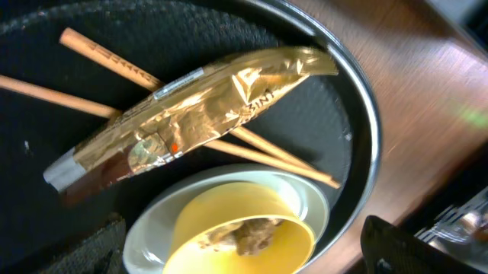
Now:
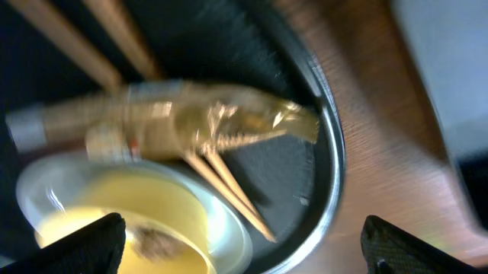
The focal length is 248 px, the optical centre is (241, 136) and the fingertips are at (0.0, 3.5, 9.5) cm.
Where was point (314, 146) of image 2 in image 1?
[335, 82]
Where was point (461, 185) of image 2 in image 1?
[475, 40]
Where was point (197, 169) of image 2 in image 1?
[239, 154]
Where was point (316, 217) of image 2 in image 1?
[364, 144]
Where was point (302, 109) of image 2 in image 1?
[314, 50]
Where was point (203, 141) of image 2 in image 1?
[238, 117]
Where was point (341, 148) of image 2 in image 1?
[360, 71]
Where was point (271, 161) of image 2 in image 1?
[307, 118]
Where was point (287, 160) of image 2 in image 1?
[318, 109]
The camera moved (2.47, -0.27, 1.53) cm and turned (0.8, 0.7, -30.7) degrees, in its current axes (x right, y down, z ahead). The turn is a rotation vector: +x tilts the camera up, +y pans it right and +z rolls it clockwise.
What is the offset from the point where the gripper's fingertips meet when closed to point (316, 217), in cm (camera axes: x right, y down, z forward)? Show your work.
In image 1: (364, 144)
Lens distortion: small
Without the rotation = (364, 144) rotated by (-0.8, -0.7, 30.7) degrees = (339, 208)
Disparity in x = 339 - 316 = 23 px
Pixels from centre = 339 - 241 = 98 px
Depth = (focal length * move right - pixels from centre * move ahead) / disparity = (248 * 2.47 - 98 * 1.53) / 23 = (612.56 - 149.94) / 23 = 462.62 / 23 = 20.1 cm
Right of the camera = (x - centre x) * depth / focal length = (316 - 241) * 20.1 / 248 = 6.1 cm
Down from the camera = (y - centre y) * depth / focal length = (217 - 136) * 20.1 / 248 = 6.6 cm
Offset = (right, down, depth) - fingertips = (6.1, 6.6, 20.1) - (0.0, 3.5, 9.5) = (6.1, 3.1, 10.6) cm
Between the fingers? no
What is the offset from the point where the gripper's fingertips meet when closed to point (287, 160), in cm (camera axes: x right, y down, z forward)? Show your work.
In image 1: (318, 109)
Lens distortion: small
Without the rotation = (318, 109) rotated by (-0.8, -0.7, 30.7) degrees = (317, 155)
Disparity in x = 317 - 287 = 30 px
Pixels from centre = 317 - 241 = 76 px
Depth = (focal length * move right - pixels from centre * move ahead) / disparity = (248 * 2.47 - 76 * 1.53) / 30 = (612.56 - 116.28) / 30 = 496.28 / 30 = 16.5 cm
Right of the camera = (x - centre x) * depth / focal length = (287 - 241) * 16.5 / 248 = 3.1 cm
Down from the camera = (y - centre y) * depth / focal length = (160 - 136) * 16.5 / 248 = 1.6 cm
Offset = (right, down, depth) - fingertips = (3.1, 1.6, 16.5) - (0.0, 3.5, 9.5) = (3.1, -1.9, 7.0) cm
Between the fingers? no
